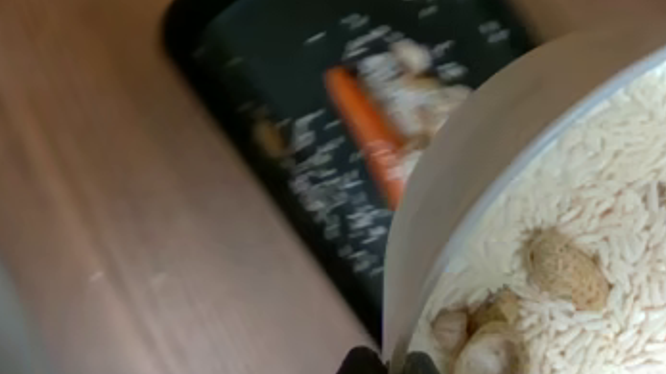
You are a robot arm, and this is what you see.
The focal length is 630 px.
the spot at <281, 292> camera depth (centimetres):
42.9
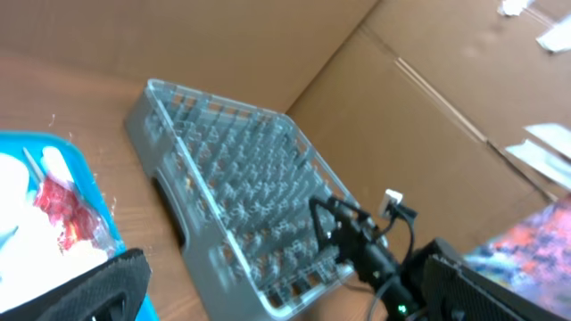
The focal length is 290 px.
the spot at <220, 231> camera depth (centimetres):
42.2
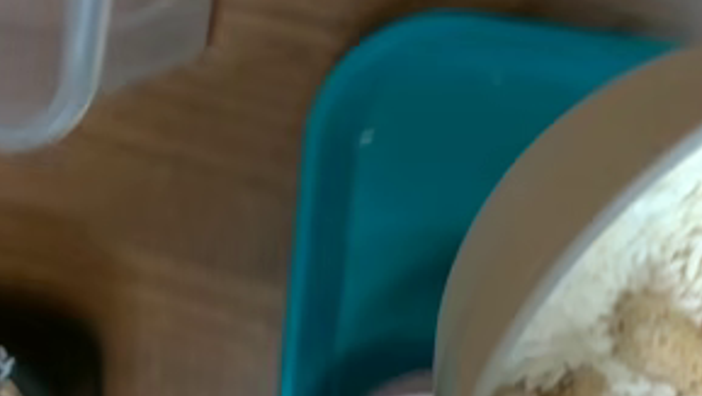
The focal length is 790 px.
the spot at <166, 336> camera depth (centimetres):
30.5
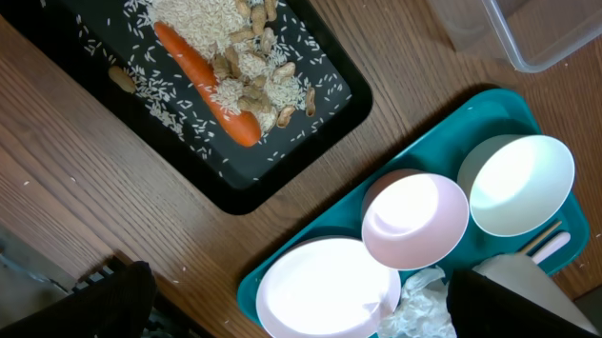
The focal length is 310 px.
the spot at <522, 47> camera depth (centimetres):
26.5
